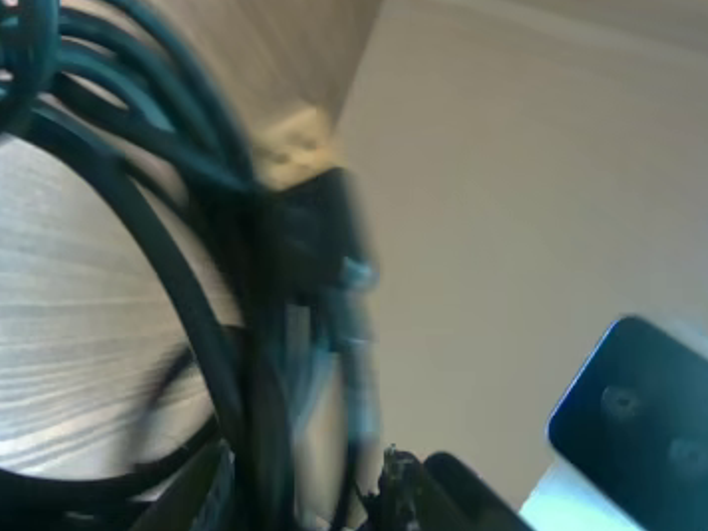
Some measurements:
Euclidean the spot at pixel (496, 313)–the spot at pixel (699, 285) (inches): 10
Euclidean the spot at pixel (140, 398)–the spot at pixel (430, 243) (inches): 17
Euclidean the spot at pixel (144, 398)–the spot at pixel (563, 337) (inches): 21
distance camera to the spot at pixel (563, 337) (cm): 86
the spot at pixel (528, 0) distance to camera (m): 0.88
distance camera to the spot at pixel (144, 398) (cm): 63
